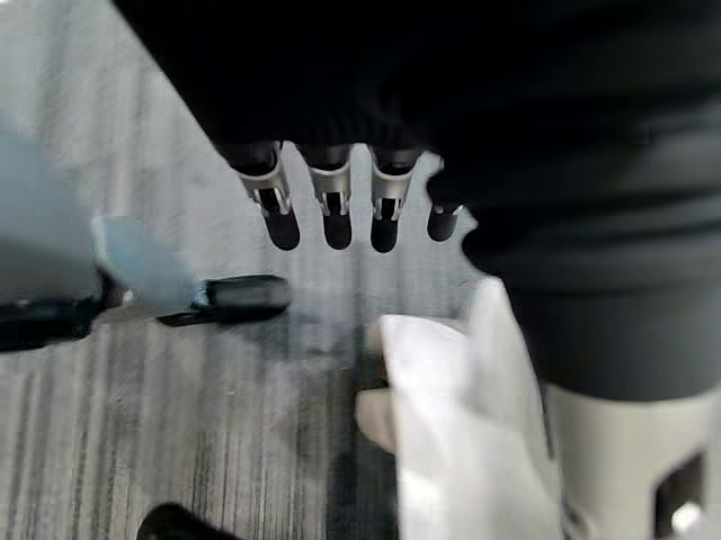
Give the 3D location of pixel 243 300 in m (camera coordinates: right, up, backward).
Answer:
(-0.201, -0.033, -0.544)

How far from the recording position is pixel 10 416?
552mm

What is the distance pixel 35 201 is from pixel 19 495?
65.6cm

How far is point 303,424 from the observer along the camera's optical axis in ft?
1.82

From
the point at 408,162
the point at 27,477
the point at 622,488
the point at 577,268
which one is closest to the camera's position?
the point at 577,268

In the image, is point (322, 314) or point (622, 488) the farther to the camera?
point (322, 314)

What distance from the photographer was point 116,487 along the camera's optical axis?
52.4 cm

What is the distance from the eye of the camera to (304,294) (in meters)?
0.60

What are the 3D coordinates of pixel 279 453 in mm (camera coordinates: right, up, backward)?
(-144, -277, -546)

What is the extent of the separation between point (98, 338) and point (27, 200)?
21.25 inches

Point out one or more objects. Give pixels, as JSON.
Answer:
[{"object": "white fabric", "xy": [451, 428]}]

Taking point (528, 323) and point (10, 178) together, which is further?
point (10, 178)

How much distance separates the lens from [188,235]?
0.61m

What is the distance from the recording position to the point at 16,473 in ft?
1.75

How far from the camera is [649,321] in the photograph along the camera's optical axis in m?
0.06

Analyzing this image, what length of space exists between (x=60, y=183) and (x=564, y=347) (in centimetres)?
24.5

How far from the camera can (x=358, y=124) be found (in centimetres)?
7.4

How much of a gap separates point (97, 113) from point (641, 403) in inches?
34.33
